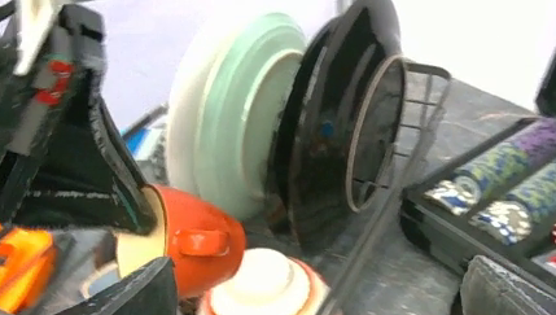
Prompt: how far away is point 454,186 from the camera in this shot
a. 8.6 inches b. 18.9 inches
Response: b

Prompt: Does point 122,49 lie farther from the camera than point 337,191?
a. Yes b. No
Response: a

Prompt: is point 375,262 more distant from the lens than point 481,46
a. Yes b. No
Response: b

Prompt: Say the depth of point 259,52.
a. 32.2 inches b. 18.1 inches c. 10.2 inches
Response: b

